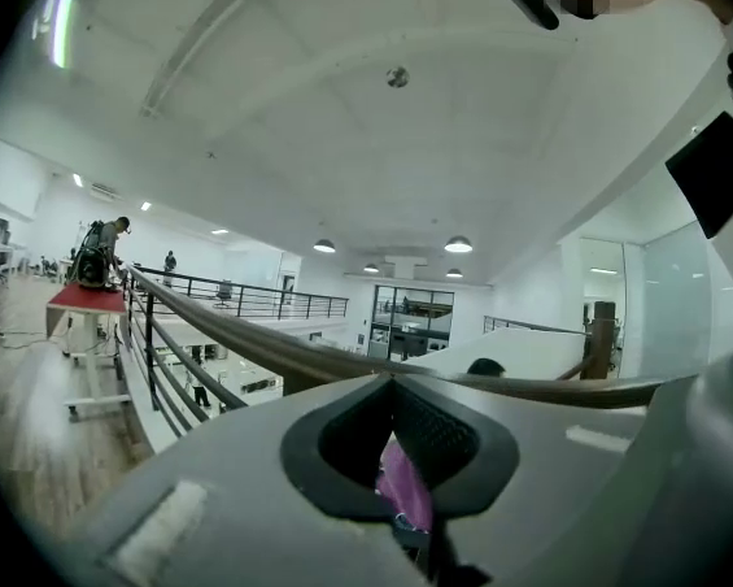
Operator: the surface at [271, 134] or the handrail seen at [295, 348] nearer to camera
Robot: The handrail seen at [295, 348], by the look of it.
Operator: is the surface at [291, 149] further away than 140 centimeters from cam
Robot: yes
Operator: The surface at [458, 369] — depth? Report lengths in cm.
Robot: About 156.8 centimeters from the camera.
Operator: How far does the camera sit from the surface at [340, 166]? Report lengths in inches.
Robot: The camera is 136.9 inches from the surface at [340, 166].
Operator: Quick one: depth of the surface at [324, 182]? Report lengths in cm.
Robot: Its depth is about 406.2 centimeters.
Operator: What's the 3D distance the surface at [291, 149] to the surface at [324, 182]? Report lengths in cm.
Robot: It's about 111.5 centimeters.
